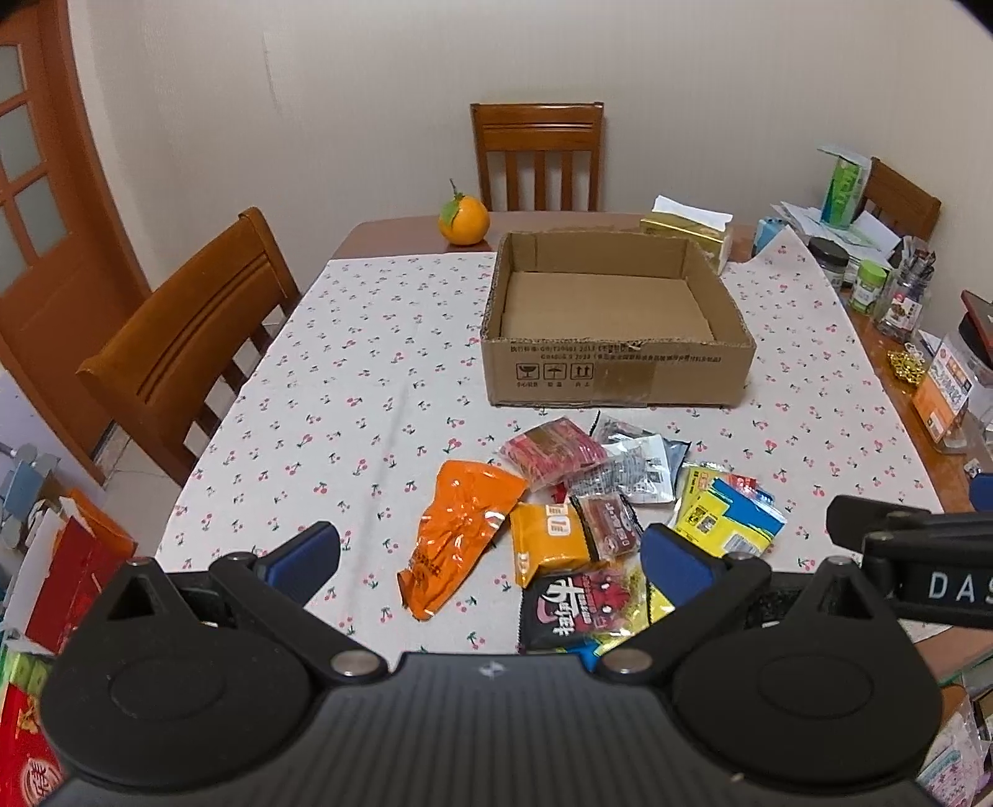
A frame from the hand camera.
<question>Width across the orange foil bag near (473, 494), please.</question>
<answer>5.4cm</answer>
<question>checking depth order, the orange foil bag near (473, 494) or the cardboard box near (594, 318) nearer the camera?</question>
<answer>The orange foil bag</answer>
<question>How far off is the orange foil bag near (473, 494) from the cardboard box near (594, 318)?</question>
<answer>27.3cm</answer>
